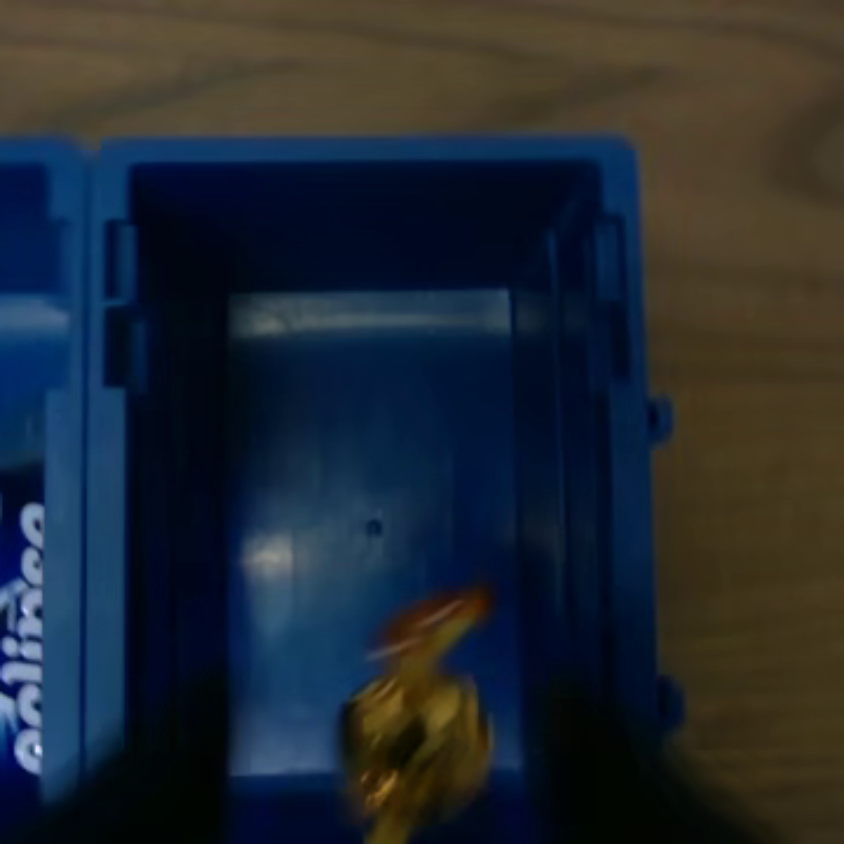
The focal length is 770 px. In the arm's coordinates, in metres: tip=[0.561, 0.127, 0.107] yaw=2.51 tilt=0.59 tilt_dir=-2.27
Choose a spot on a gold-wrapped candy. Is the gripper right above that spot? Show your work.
Gold-wrapped candy: pixel (416, 716)
Spot straight below the gripper: (380, 577)
Offset right in the picture ≈ 0.008 m
Offset up in the picture ≈ -0.026 m
Picture right, in the arm's axes = (cos(yaw), sin(yaw)) = (cos(2.51), sin(2.51)) = (-0.807, 0.590)
Picture up, in the arm's axes = (-sin(yaw), cos(yaw)) = (-0.590, -0.807)
Move = offset right × picture right + offset up × picture up = 0.008 × (-0.807, 0.590) + (-0.026) × (-0.590, -0.807) = (0.009, 0.026) m
New position = tip + move = (0.561, 0.127) + (0.009, 0.026) = (0.570, 0.153) m
Length of the move = √(0.009² + 0.026²) = 0.028 m
Lined up (within 0.02 m)? 0.028 ≥ 0.02, so no
